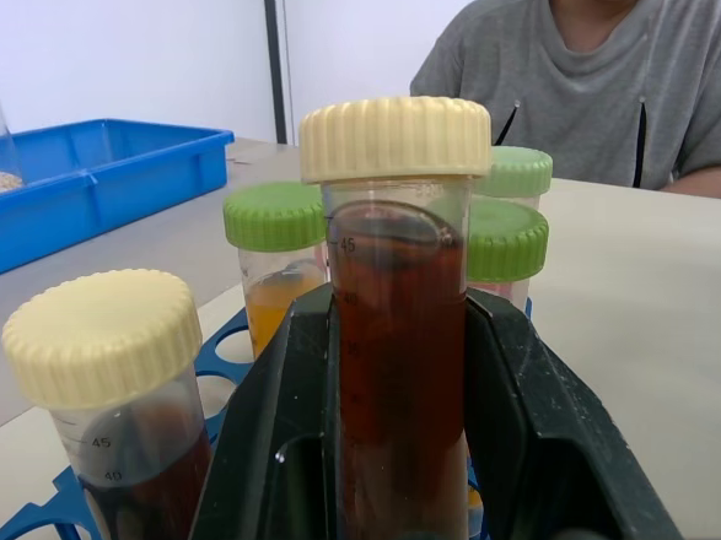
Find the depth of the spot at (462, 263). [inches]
3.1

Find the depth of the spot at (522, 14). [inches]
29.4

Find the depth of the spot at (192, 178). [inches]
20.3

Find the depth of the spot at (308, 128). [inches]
3.0

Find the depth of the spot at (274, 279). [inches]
5.9

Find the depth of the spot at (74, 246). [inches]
16.3

